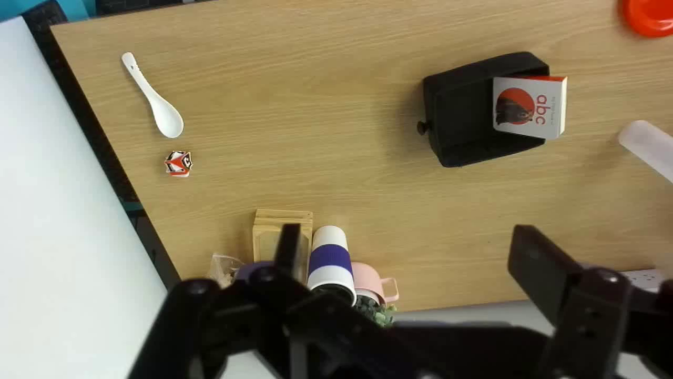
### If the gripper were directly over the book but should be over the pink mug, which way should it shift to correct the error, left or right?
left

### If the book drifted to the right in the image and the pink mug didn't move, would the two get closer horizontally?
no

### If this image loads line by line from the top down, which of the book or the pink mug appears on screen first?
the book

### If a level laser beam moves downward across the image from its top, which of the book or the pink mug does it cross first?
the book

